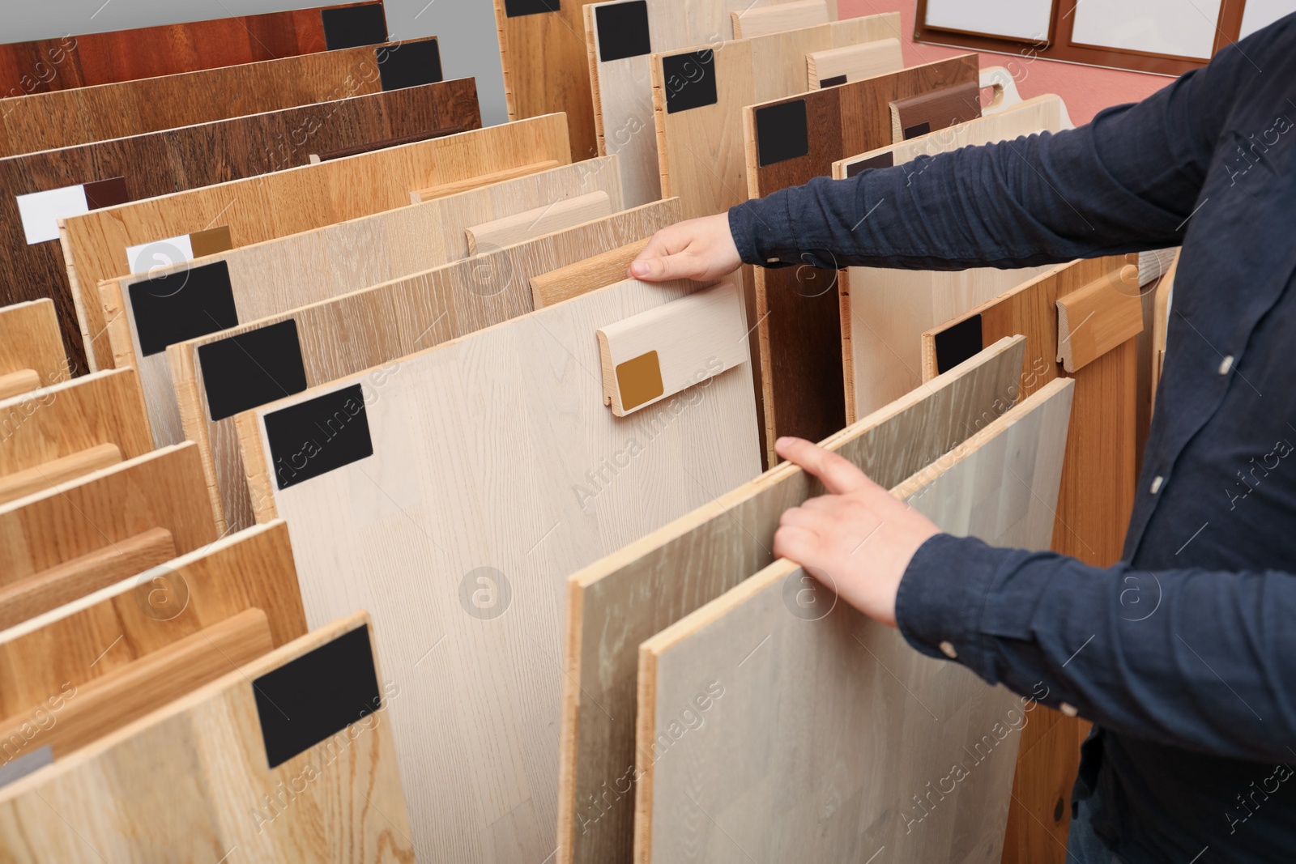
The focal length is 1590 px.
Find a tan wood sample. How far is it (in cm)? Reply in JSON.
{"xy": [289, 203], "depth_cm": 139.5}
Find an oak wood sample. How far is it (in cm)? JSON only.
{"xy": [379, 333], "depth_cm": 124.8}
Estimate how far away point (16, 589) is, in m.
1.071
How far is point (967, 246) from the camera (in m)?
1.309
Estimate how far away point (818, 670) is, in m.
1.102
